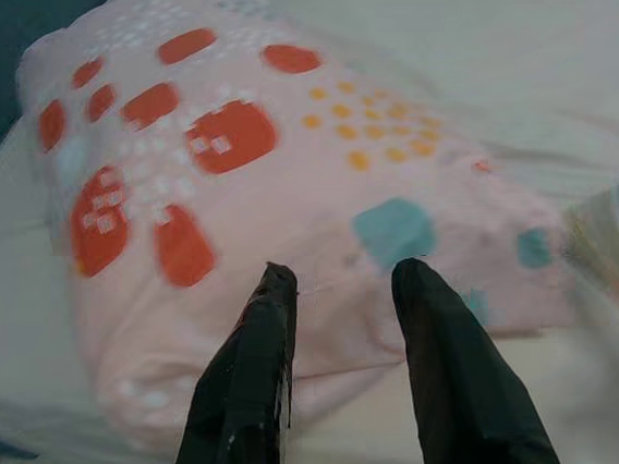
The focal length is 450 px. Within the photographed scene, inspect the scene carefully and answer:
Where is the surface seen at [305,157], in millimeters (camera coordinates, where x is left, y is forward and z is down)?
(3, 309, -51)

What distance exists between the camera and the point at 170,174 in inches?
12.61

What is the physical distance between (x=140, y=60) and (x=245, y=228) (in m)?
0.26

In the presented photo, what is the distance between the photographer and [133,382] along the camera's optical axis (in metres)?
0.29

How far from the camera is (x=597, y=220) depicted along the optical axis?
1.269 ft

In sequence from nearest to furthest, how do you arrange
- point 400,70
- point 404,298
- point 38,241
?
point 404,298, point 38,241, point 400,70

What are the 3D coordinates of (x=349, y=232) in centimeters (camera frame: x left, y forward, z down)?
(-2.6, 29.1, 0.1)

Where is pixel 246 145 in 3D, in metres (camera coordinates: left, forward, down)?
(0.044, 0.318, -0.061)

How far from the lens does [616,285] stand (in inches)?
14.98

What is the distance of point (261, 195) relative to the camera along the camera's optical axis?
0.980ft

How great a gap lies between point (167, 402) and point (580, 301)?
34.0 centimetres

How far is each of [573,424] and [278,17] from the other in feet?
1.53

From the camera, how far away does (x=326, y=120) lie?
32.8 cm

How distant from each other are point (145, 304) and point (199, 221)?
2.55 inches

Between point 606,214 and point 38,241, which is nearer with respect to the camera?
point 606,214

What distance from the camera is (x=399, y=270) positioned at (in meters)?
0.11

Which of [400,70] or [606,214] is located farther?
[400,70]

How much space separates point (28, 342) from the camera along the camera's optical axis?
0.47 metres

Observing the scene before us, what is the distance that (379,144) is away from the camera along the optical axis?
31.6cm

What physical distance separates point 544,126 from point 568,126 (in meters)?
0.03

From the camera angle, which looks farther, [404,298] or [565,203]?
[565,203]

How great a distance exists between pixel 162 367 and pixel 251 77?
23.3cm

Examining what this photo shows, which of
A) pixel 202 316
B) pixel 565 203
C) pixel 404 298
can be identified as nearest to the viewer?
pixel 404 298
